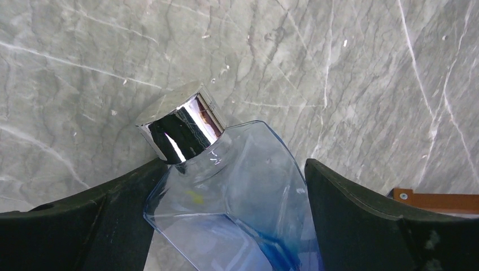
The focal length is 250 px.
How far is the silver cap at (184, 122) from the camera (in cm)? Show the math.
True span: about 3.5 cm
Endpoints: (151, 145), (215, 102)
Apparent span = sqrt((215 - 151)^2 + (145 - 102)^2) = 77 px
Distance = focal length * true span / apparent span = 250 * 3.5 / 77 = 11.4 cm
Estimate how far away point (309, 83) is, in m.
0.171
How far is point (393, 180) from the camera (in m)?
0.280
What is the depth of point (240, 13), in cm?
13.2
